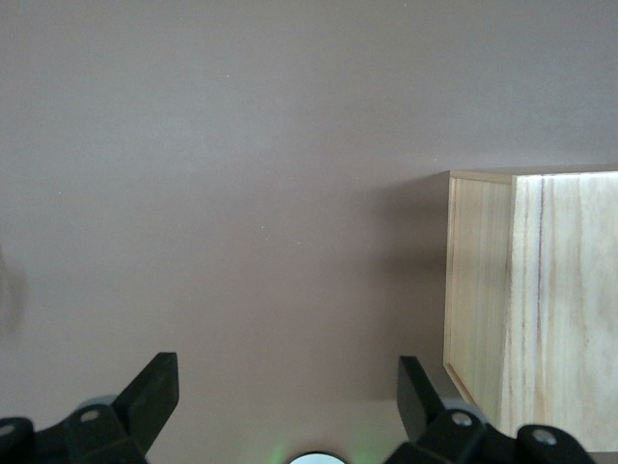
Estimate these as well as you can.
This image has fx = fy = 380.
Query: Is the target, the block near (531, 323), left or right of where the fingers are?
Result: right
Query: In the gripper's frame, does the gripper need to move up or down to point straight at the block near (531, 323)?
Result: down
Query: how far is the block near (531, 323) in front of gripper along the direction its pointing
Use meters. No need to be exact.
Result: 0.26
